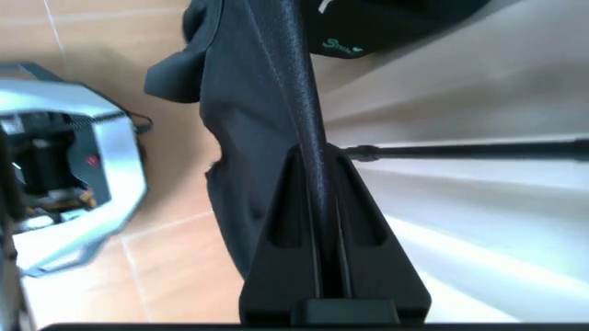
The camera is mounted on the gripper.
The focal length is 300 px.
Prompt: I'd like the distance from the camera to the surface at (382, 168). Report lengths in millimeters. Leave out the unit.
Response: 924

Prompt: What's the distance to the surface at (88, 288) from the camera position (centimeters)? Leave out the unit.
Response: 110.4

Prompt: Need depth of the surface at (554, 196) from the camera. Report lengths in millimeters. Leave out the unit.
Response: 489

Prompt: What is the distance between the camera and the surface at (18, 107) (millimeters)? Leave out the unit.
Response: 779

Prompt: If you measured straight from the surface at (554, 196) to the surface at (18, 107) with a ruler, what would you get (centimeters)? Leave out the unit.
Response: 121.3

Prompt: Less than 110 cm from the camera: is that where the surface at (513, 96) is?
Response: Yes.

